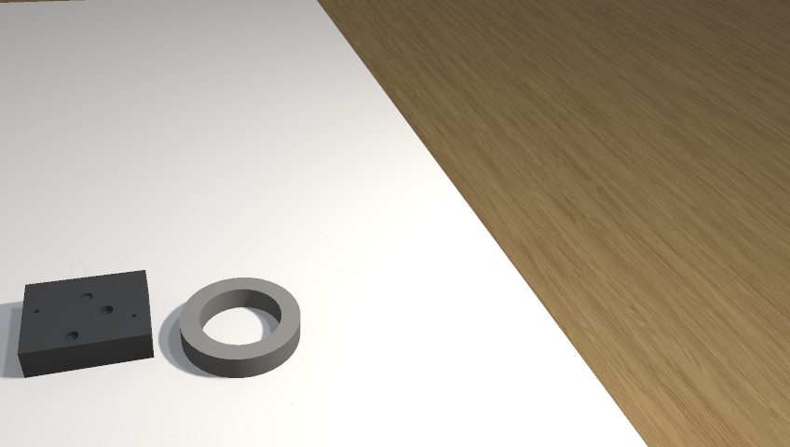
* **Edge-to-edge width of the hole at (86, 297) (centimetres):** 1.2 cm
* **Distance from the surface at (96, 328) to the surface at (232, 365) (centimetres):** 12.6 cm
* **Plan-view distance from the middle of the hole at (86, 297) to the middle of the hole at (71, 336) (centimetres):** 5.1 cm
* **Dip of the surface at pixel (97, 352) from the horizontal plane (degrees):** 90°
